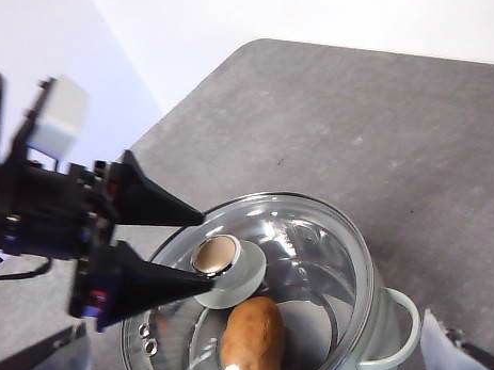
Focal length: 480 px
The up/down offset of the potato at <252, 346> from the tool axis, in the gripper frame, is 172 mm down.
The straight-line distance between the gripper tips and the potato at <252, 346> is 308 mm.
